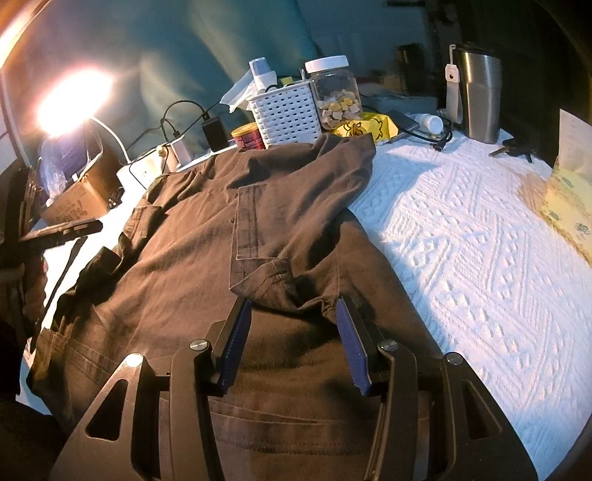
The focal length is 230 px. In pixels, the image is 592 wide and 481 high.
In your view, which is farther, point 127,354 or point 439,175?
point 439,175

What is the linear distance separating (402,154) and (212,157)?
0.300 metres

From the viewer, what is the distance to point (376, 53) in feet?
1.237

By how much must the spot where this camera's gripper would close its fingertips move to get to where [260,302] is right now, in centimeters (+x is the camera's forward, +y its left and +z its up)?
(2.5, 2.4, -0.5)

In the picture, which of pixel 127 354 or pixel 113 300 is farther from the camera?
pixel 113 300

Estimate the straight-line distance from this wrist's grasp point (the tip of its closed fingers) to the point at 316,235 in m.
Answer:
0.066

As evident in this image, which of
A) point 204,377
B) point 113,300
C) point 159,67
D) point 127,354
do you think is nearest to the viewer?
point 204,377

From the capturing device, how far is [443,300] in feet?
0.413

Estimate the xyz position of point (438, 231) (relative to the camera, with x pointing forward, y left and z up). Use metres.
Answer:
(0.166, -0.123, 0.009)

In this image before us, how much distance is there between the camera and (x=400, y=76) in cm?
42.7

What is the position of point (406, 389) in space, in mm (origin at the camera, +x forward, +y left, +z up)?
(51, -33, -44)

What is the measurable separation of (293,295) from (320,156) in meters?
0.185

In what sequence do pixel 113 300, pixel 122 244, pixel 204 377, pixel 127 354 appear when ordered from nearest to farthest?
pixel 204 377 → pixel 127 354 → pixel 113 300 → pixel 122 244

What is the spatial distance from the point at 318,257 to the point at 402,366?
0.118 meters

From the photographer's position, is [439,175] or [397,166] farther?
[397,166]

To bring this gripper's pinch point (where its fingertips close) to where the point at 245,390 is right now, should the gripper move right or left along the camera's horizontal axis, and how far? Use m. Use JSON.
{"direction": "left", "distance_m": 0.031}

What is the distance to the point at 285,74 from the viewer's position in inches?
12.45

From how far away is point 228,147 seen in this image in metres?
0.414

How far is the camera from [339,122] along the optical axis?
0.303m

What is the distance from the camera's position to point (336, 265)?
161 millimetres

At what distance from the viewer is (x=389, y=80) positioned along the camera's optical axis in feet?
1.430

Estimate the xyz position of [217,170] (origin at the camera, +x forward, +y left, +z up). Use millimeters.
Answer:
(348, 125, 116)

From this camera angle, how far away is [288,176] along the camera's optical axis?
26.9 centimetres

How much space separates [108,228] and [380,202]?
517 mm

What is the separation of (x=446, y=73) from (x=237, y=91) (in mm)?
356

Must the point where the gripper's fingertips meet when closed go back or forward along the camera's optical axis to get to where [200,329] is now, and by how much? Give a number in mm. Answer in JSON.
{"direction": "forward", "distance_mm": 28}

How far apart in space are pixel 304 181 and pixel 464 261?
0.584 feet
